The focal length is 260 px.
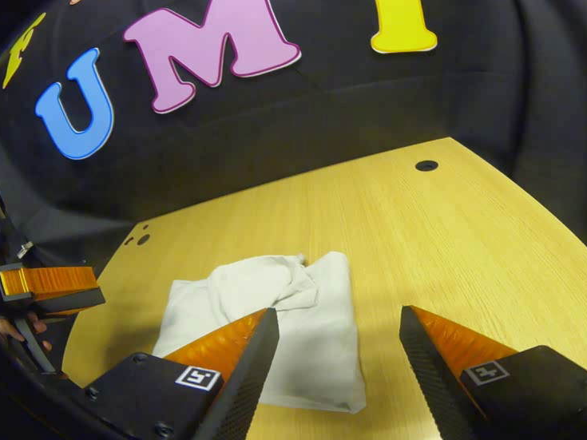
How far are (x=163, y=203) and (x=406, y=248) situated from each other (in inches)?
28.46

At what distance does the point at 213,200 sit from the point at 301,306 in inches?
21.71

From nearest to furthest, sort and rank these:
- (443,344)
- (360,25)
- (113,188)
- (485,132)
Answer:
(443,344), (360,25), (485,132), (113,188)

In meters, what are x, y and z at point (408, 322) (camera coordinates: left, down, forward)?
(-0.065, 0.070, 0.129)

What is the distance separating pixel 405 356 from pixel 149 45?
0.79 meters

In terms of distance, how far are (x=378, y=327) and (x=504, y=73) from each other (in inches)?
29.87

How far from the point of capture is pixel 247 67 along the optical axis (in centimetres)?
45.8

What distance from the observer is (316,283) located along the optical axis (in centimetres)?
33.3

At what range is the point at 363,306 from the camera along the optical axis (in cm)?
31.2

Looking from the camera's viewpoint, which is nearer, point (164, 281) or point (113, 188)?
point (164, 281)

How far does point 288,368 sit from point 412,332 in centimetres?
19.3

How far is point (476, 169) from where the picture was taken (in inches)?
17.59

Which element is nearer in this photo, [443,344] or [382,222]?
[443,344]

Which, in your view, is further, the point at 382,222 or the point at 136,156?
the point at 136,156

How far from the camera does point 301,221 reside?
0.52 metres

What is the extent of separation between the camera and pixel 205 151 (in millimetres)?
623

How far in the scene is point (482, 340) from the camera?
0.08 meters

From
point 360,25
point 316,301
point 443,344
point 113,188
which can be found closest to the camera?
point 443,344

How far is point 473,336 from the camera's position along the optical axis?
3.53 inches

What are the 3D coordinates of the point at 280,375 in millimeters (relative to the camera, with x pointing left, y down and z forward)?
(22, 202, 242)

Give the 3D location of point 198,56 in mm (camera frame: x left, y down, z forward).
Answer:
(228, -398, 427)

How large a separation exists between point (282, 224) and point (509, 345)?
1.535 ft

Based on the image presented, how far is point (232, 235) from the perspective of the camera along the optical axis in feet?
1.87
